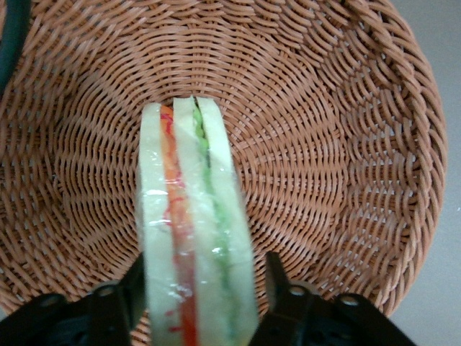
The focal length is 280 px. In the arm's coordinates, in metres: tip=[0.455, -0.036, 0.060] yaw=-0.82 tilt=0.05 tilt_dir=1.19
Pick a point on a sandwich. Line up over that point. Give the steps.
Sandwich: pixel (194, 238)
Where the gripper would land: (211, 266)
Error right in the image ≈ -0.003 m
Error up in the image ≈ 0.032 m
Image right, in the arm's axes = (cos(yaw), sin(yaw)) = (cos(-0.82), sin(-0.82)) = (0.682, -0.731)
Image up, in the arm's axes = (-sin(yaw), cos(yaw)) = (0.731, 0.682)
Move = error right × image right + error up × image up = -0.003 × (0.682, -0.731) + 0.032 × (0.731, 0.682) = (0.021, 0.024) m
New position = tip + move = (0.455, -0.036) + (0.021, 0.024) = (0.476, -0.012) m
Length of the move = √(0.021² + 0.024²) = 0.032 m
Already lined up (within 0.02 m)? 0.032 ≥ 0.02, so no
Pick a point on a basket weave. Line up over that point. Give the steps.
Basket weave: pixel (324, 144)
Where the gripper would land: (211, 266)
Error right in the image ≈ 0.076 m
Error up in the image ≈ 0.070 m
Image right, in the arm's axes = (cos(yaw), sin(yaw)) = (cos(-0.82), sin(-0.82)) = (0.682, -0.731)
Image up, in the arm's axes = (-sin(yaw), cos(yaw)) = (0.731, 0.682)
Move = error right × image right + error up × image up = 0.076 × (0.682, -0.731) + 0.070 × (0.731, 0.682) = (0.103, -0.008) m
New position = tip + move = (0.455, -0.036) + (0.103, -0.008) = (0.558, -0.044) m
Length of the move = √(0.103² + (-0.008)²) = 0.103 m
Already lined up (within 0.02 m)? 0.103 ≥ 0.02, so no
